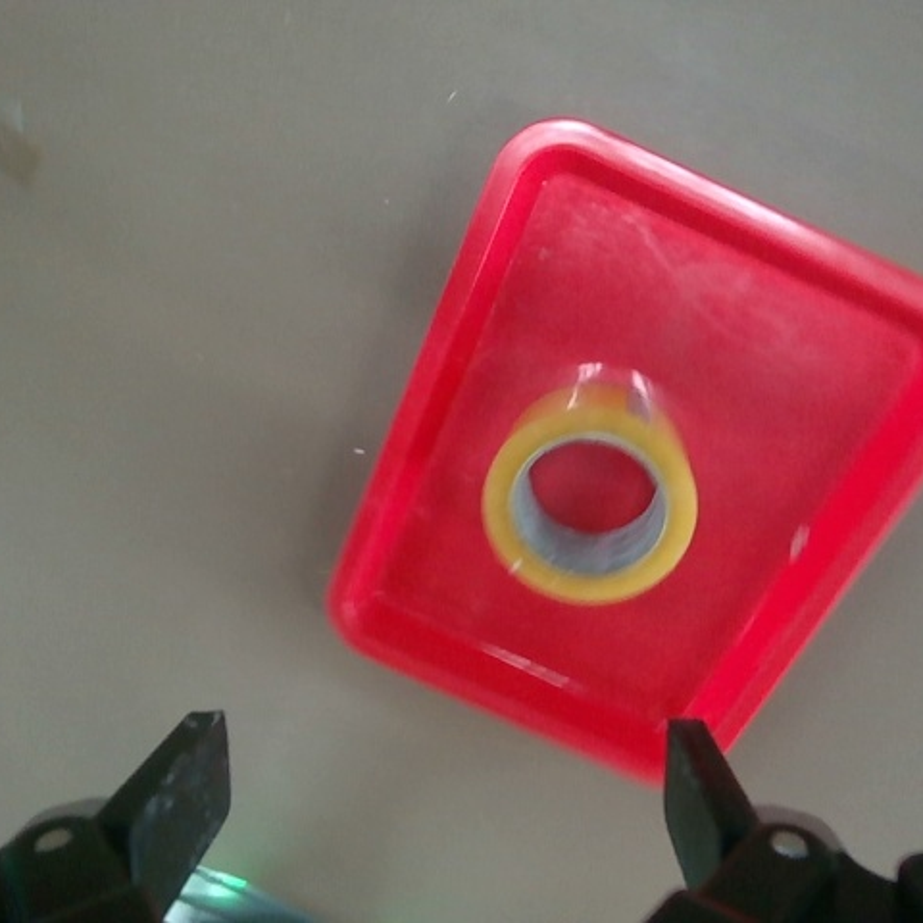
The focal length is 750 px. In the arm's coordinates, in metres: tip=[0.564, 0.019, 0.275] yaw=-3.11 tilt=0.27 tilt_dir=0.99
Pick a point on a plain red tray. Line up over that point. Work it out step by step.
Plain red tray: at (820, 374)
Going straight down, the gripper lands at: (546, 436)
Gap right in the image ≈ 0.141 m
Gap up in the image ≈ 0.026 m
Image right, in the arm's axes = (cos(yaw), sin(yaw)) = (cos(-3.11), sin(-3.11)) = (-1.000, -0.032)
Image up, in the arm's axes = (-sin(yaw), cos(yaw)) = (0.032, -1.000)
Move = gap right · image right + gap up · image up = 0.141 · (-1.000, -0.032) + 0.026 · (0.032, -1.000) = (-0.140, -0.031) m
Target = tip + move = (0.564, 0.019) + (-0.140, -0.031) = (0.424, -0.012) m
Length of the move = √((-0.140)² + (-0.031)²) = 0.143 m
Lined up before moving (within 0.02 m)? 0.143 ≥ 0.02, so no
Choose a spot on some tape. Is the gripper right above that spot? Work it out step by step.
Tape: at (585, 568)
Going straight down, the gripper lands at: (546, 436)
Gap right in the image ≈ 0.021 m
Gap up in the image ≈ -0.080 m
Image right, in the arm's axes = (cos(yaw), sin(yaw)) = (cos(-3.11), sin(-3.11)) = (-1.000, -0.032)
Image up, in the arm's axes = (-sin(yaw), cos(yaw)) = (0.032, -1.000)
Move = gap right · image right + gap up · image up = 0.021 · (-1.000, -0.032) + (-0.080) · (0.032, -1.000) = (-0.024, 0.079) m
Target = tip + move = (0.564, 0.019) + (-0.024, 0.079) = (0.540, 0.098) m
Length of the move = √((-0.024)² + 0.079²) = 0.083 m
Lined up (within 0.02 m)? 0.083 ≥ 0.02, so no
